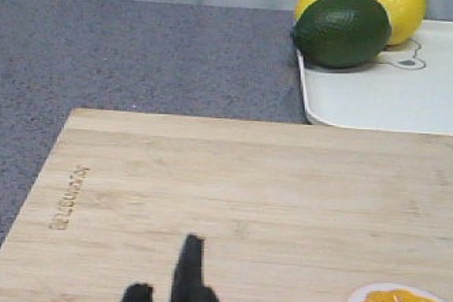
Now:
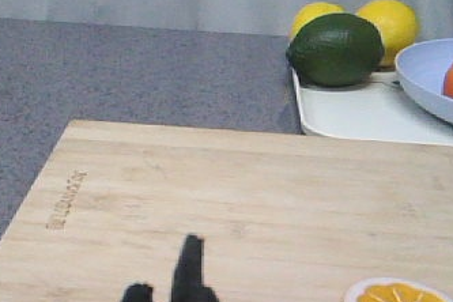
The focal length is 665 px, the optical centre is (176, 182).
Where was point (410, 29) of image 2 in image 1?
[418, 6]
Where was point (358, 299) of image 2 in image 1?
out of view
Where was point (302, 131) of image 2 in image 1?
[307, 119]
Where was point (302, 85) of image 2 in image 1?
[307, 66]
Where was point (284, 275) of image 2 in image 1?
[286, 280]
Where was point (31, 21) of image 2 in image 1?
out of view
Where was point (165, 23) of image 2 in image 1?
out of view
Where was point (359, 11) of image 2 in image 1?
out of view
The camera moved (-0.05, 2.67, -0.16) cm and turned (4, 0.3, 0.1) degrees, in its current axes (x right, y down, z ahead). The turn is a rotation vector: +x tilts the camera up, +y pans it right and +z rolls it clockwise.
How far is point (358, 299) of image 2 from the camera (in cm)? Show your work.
Match in image 1: out of view, so can't triangulate
Estimated depth ≈ 32.1 cm
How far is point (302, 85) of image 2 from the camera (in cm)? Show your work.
Match in image 1: (307, 66)
Lens distortion: small
Corrected for the turn = (307, 66) rotated by (-4, -0.3, -0.1) degrees = (302, 113)
Shift in y = 113 - 85 = 28 px
Pixels from centre = 113 - 182 = -69 px
Depth = (focal length × move down - pixels from centre × move ahead) / shift = (665 × 2.67 - (-69) × (-0.16)) / 28 = (1775.55 - 11.04) / 28 = 1764.51 / 28 = 63.0 cm
